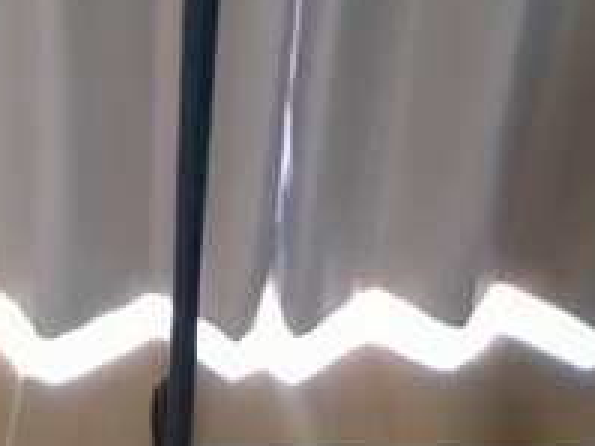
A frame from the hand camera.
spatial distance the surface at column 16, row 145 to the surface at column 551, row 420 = 0.63 m.
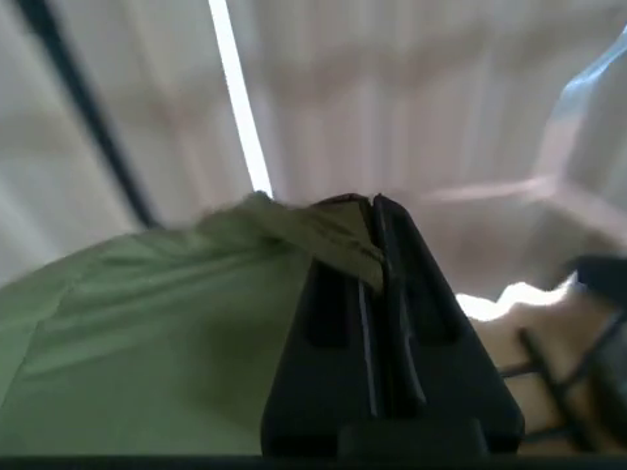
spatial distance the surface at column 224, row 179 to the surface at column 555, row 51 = 0.60 m.
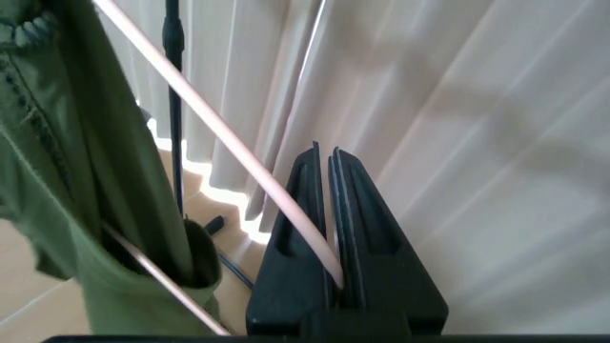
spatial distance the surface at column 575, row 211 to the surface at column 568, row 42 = 0.30 m.
